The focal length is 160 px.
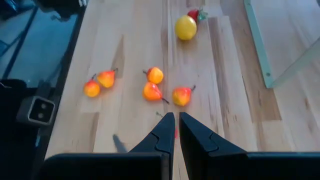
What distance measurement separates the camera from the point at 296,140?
231 mm

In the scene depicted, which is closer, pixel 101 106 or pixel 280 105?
pixel 280 105

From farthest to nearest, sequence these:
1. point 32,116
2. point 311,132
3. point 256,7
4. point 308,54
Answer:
1. point 256,7
2. point 32,116
3. point 311,132
4. point 308,54

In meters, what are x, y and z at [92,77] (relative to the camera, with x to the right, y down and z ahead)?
(-0.148, -0.026, 0.340)

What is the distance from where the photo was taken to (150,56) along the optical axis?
13.29 inches

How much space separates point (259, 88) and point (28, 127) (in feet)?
1.435

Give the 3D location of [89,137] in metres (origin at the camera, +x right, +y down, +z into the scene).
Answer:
(-0.134, 0.086, 0.291)

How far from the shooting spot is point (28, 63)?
400 millimetres

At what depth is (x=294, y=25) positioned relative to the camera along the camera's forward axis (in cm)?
30.4

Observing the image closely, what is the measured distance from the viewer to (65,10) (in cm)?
46.2

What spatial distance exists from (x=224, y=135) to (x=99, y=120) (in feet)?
0.717

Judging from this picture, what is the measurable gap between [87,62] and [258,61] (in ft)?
1.153

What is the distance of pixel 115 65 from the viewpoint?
34.5 centimetres

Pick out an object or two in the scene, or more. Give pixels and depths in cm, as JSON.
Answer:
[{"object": "yellow lemon", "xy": [185, 27], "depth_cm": 30.9}]

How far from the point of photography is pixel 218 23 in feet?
1.115

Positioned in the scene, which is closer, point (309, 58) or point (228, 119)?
point (309, 58)

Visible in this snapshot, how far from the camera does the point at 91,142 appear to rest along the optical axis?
286mm

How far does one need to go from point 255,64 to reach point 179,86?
0.142m
